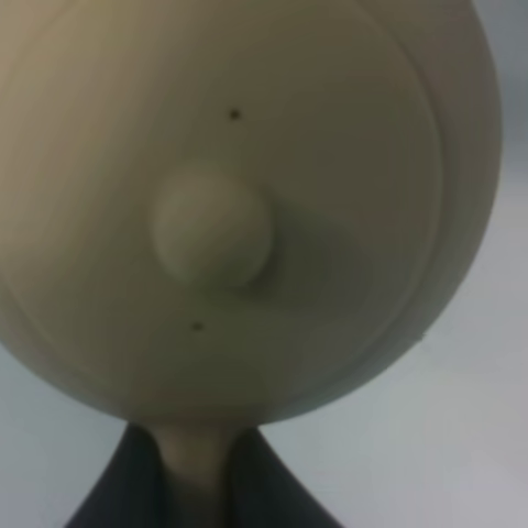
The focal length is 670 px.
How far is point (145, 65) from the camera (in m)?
0.079
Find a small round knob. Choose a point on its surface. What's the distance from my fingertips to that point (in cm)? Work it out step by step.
Where the fingertips would meet: at (200, 430), depth ~ 12.4 cm
Small round knob: at (213, 224), depth ~ 8.4 cm
Forward = object depth - fingertip depth = 8.4 - 12.4 = -4.0 cm
Right of the fingertips ~ 0.1 cm
Down from the fingertips ~ -3.6 cm
Total distance = sqrt(forward**2 + right**2 + down**2) = sqrt((-4.0)**2 + 0.1**2 + (-3.6)**2) = 5.4 cm
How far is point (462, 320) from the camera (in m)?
0.247
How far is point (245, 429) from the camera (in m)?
0.109
